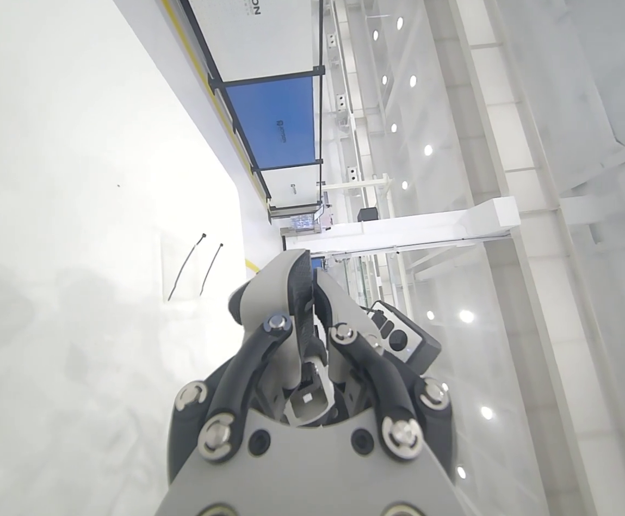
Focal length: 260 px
Prompt: Along the viewing direction, how far away is the spot at <131, 309>?
A: 15.5 inches
B: 10.9 inches
Response: B

Prompt: Which is closer: the spot at <381, 161>, the spot at <64, 514>?
A: the spot at <381, 161>
B: the spot at <64, 514>
Response: B

Prompt: How far from the camera would you say the spot at <140, 376> is?
A: 22.3 inches
B: 10.9 inches
Response: B

Prompt: Find the distance between the spot at <255, 360> and the camera.
A: 10.3 inches
B: 5.7 inches
C: 18.6 inches
D: 3.2 inches
Response: D

